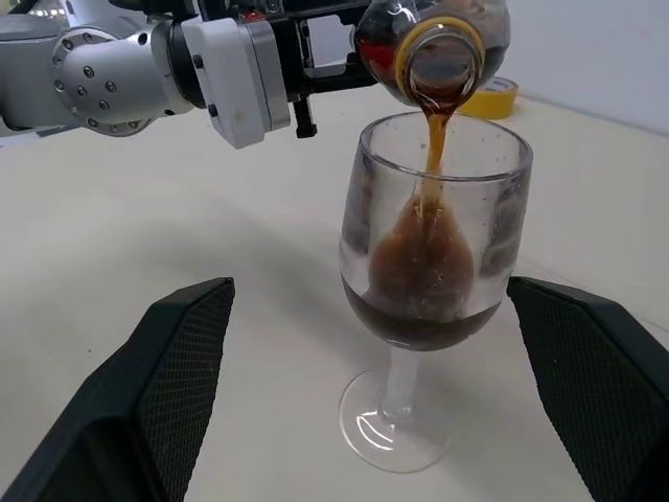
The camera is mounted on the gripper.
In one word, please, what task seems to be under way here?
Pouring
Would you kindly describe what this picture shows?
A robot arm tips a bottle so that a dark brown liquid flows into a clear stemmed glass on a white surface, with two black gripper fingers in the foreground.
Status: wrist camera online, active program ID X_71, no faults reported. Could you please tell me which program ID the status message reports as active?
The active program ID is X_71.
Give the depth of the point at (451, 452) relative to the camera. Answer in cm.
about 23.6 centimetres
the depth at the point at (410, 335)? Answer in cm.
about 16.3 centimetres
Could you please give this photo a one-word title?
Pouring
